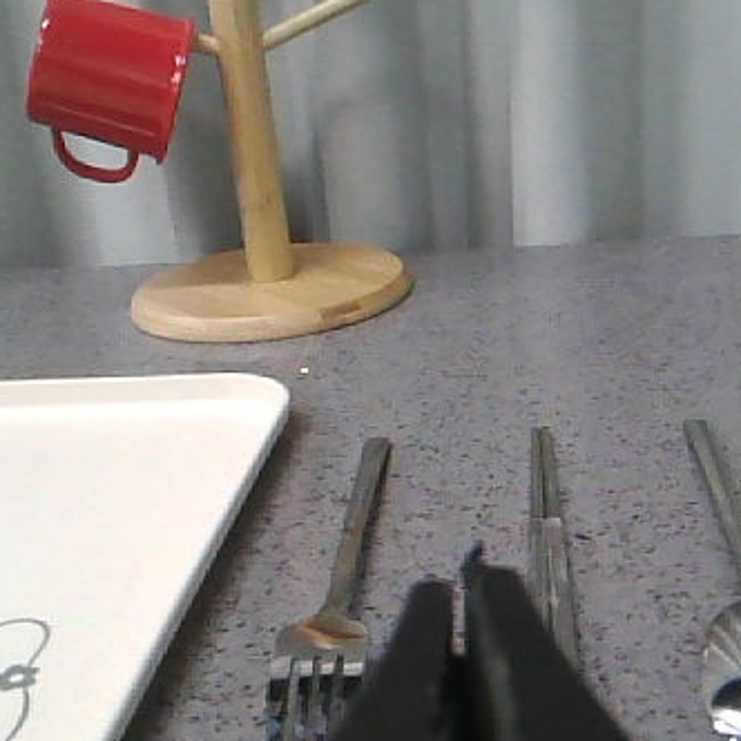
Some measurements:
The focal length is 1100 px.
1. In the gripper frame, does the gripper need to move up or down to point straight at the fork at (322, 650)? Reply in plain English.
Move down.
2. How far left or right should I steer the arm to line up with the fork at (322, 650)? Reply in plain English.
About 3.4 centimeters left.
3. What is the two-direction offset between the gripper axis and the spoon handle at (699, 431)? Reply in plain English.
Move 8.8 centimeters right and 9.8 centimeters down.
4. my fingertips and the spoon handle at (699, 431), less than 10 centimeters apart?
No.
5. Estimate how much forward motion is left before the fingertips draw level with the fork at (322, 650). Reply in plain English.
About 12.6 centimeters along the axis.
